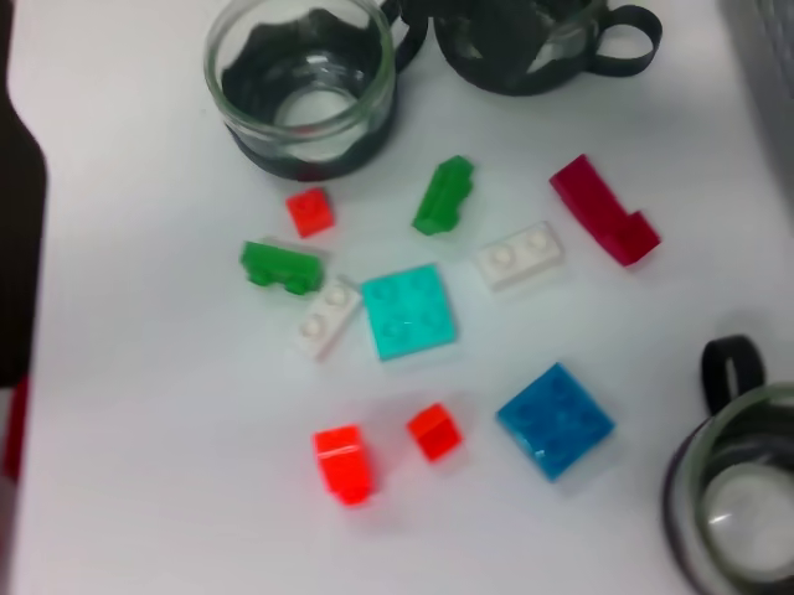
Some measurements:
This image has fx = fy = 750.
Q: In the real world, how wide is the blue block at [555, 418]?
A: 0.032 m
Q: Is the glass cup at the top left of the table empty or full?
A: The cup looks empty.
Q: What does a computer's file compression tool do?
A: Makes files take up less space
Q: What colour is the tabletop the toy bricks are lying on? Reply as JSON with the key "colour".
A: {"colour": "white"}
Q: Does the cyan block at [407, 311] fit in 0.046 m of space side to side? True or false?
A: True
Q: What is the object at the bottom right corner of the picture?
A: It is a glass cup with a dark holder and handle, partly cut off by the edge of the picture.
